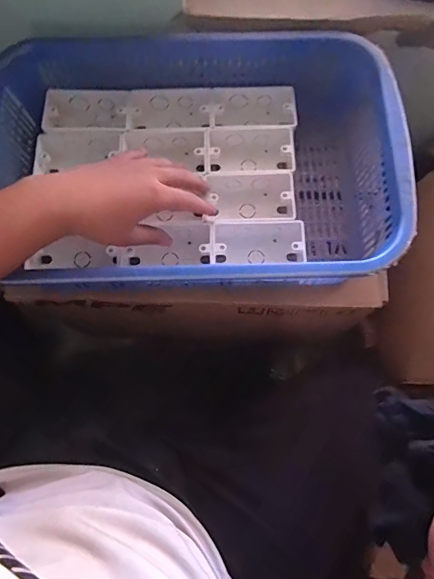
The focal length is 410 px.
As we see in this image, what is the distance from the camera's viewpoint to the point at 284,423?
53.4 cm

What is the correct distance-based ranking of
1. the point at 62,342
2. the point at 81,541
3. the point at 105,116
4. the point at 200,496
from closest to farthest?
the point at 81,541 < the point at 200,496 < the point at 105,116 < the point at 62,342

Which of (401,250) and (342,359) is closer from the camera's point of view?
(401,250)

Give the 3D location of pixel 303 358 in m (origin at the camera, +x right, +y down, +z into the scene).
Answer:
(0.115, 0.092, 0.551)

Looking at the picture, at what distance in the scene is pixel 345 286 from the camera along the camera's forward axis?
503 mm

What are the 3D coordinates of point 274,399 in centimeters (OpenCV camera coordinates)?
(7.6, 14.6, 54.7)

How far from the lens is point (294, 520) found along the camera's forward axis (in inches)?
18.94

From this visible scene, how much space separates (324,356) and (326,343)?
0.057ft

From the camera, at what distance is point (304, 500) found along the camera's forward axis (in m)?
0.49

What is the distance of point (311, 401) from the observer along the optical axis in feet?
1.75

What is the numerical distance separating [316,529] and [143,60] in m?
0.59

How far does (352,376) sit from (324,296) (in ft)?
0.36

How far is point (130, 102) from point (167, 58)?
74 mm

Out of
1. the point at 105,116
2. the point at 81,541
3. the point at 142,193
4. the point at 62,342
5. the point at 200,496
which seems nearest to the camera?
the point at 81,541

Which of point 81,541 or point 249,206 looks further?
point 249,206

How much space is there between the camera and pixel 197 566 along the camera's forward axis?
0.34 meters

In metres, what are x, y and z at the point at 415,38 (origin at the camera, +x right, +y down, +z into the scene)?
(0.238, -0.300, 0.492)

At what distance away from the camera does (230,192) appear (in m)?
0.52

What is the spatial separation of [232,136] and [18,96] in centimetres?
27.2

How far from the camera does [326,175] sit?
0.55 meters

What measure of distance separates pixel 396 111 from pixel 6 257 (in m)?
0.43

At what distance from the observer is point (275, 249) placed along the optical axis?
51.7 cm

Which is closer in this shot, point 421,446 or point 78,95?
point 421,446
